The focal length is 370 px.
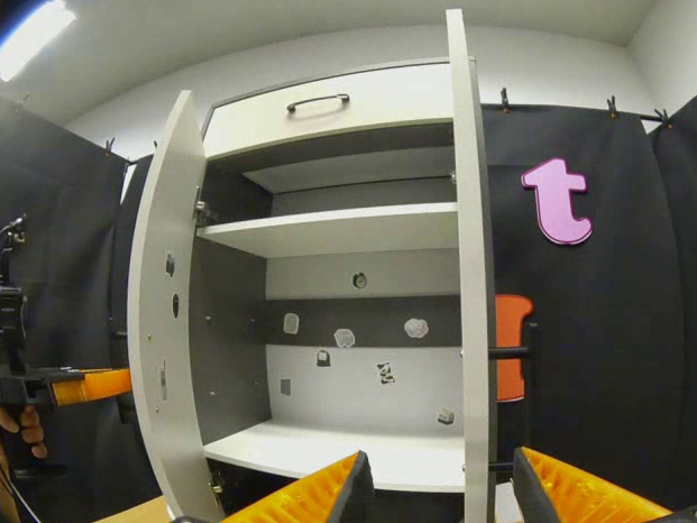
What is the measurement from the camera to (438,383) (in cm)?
73.8

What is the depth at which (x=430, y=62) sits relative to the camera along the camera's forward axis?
0.552 metres

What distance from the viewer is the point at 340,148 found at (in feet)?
2.102

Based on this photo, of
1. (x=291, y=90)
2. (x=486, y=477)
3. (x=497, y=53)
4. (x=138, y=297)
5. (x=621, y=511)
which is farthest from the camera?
(x=497, y=53)

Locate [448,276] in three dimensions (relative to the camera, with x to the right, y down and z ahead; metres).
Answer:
(0.224, 0.038, 0.789)

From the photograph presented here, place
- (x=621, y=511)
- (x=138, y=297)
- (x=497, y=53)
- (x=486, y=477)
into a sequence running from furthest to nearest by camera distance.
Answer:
(x=497, y=53)
(x=138, y=297)
(x=486, y=477)
(x=621, y=511)

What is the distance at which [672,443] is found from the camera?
551mm

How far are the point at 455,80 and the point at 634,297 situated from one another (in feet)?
2.881

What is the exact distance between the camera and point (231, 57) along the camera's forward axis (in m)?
1.978

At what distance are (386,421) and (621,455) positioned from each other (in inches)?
25.68

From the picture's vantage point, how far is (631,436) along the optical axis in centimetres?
61.8

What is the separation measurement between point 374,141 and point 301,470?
25.04 inches

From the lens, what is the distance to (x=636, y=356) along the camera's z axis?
2.248 feet

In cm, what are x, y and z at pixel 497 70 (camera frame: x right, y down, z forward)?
(72.8, -122.0, 159.7)

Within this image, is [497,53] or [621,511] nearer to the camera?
[621,511]

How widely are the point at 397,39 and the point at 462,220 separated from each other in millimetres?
2184

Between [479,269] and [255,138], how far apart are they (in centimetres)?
55.0

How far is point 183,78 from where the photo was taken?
197.2 centimetres

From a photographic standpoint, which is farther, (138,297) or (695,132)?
(695,132)

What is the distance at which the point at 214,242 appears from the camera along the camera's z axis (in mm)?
696

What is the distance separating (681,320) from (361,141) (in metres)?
0.968

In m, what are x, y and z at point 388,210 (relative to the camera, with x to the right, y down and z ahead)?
(0.058, -0.087, 0.534)

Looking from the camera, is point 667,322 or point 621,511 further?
point 667,322
